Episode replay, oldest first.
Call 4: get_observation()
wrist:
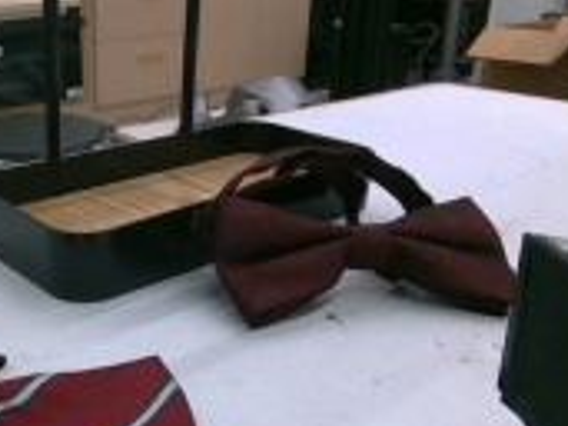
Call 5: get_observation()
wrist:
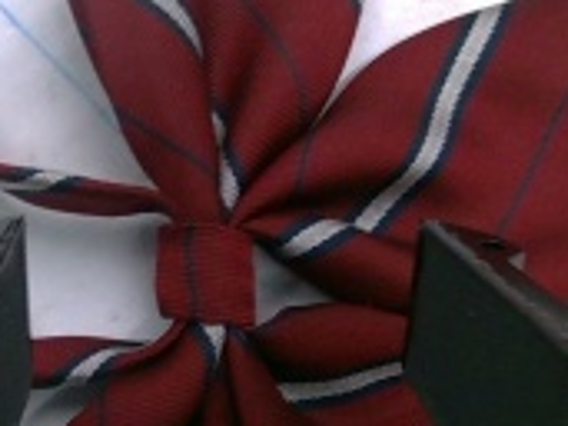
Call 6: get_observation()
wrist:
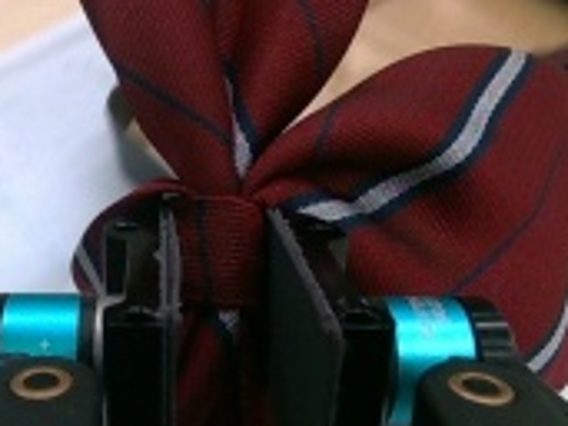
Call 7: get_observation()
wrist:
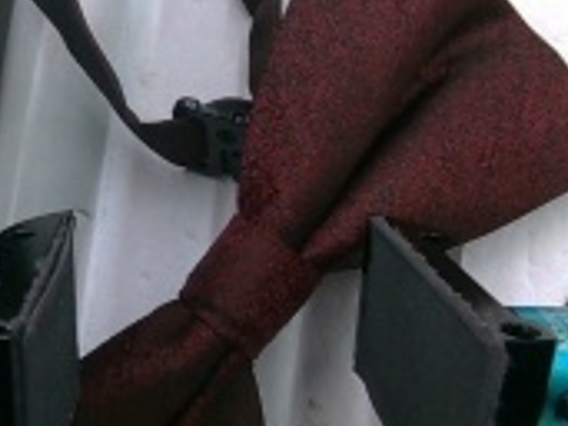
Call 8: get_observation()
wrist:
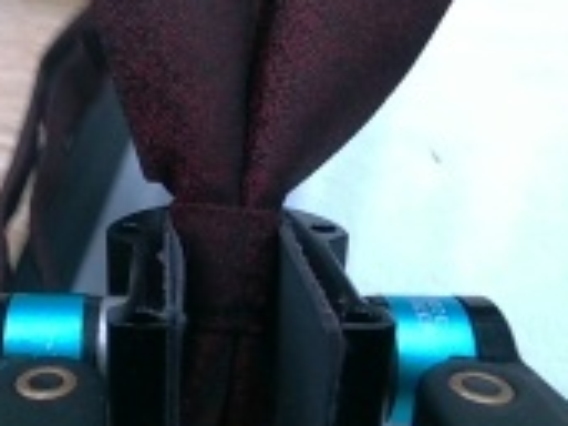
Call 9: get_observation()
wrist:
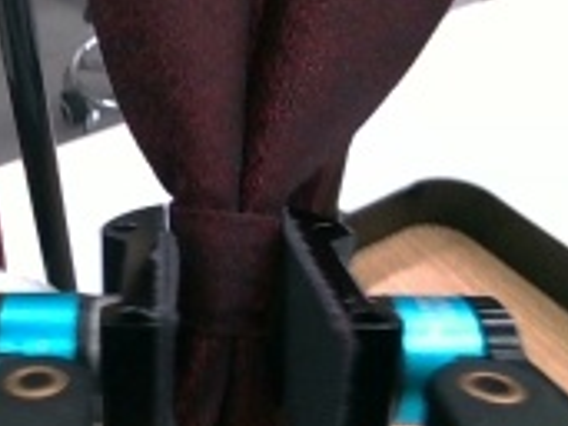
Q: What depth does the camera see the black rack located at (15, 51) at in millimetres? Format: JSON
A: {"answer_mm": 136}
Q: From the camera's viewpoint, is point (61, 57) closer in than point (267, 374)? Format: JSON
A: {"answer": false}
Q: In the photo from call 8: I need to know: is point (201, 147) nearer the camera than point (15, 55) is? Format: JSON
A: {"answer": true}
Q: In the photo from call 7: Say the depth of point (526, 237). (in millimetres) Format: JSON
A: {"answer_mm": 130}
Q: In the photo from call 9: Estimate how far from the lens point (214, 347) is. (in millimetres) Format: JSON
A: {"answer_mm": 83}
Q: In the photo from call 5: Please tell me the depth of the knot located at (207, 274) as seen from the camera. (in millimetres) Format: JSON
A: {"answer_mm": 113}
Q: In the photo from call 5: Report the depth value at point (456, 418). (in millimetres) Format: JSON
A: {"answer_mm": 88}
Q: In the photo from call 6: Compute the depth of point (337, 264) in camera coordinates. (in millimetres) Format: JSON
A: {"answer_mm": 86}
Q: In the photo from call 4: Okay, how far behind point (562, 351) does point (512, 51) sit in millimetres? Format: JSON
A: {"answer_mm": 2225}
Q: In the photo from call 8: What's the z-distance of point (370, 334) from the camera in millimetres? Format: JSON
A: {"answer_mm": 70}
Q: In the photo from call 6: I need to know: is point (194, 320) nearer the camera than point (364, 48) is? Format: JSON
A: {"answer": true}
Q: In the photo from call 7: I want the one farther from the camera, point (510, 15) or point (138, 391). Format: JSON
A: {"answer": "point (510, 15)"}
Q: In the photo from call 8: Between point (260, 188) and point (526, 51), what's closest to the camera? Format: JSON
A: {"answer": "point (260, 188)"}
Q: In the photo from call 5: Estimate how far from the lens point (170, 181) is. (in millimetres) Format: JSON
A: {"answer_mm": 115}
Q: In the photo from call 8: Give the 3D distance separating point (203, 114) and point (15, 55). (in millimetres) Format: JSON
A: {"answer_mm": 130}
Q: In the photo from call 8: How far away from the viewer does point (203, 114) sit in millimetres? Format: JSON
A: {"answer_mm": 88}
